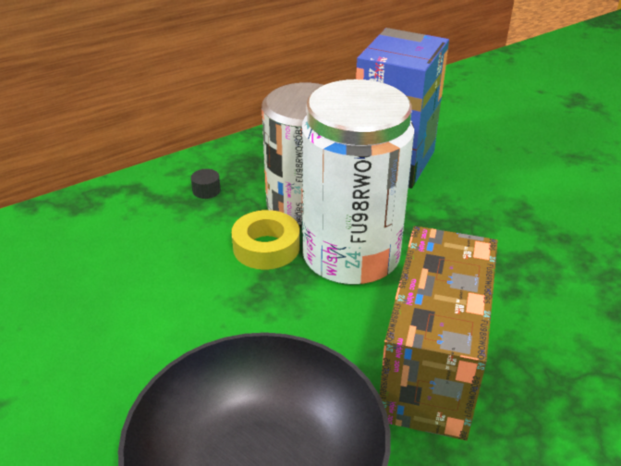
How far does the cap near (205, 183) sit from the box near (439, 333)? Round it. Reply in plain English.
Taking depth into account, the box near (439, 333) and the cap near (205, 183) are 12 inches apart.
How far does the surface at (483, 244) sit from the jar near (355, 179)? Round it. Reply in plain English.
Taking depth into account, the jar near (355, 179) and the surface at (483, 244) are 4 inches apart.
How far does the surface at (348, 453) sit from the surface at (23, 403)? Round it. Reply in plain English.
Taking depth into account, the surface at (23, 403) and the surface at (348, 453) are 9 inches apart.
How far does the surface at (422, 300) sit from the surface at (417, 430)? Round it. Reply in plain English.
Taking depth into account, the surface at (417, 430) and the surface at (422, 300) are 4 inches apart.
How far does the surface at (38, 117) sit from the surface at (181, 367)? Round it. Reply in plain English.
Taking depth into account, the surface at (181, 367) and the surface at (38, 117) are 21 inches apart.
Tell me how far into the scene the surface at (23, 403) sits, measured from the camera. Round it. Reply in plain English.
The range from the camera to the surface at (23, 403) is 19 inches.
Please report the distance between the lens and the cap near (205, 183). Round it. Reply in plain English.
The camera is separated from the cap near (205, 183) by 25 inches.
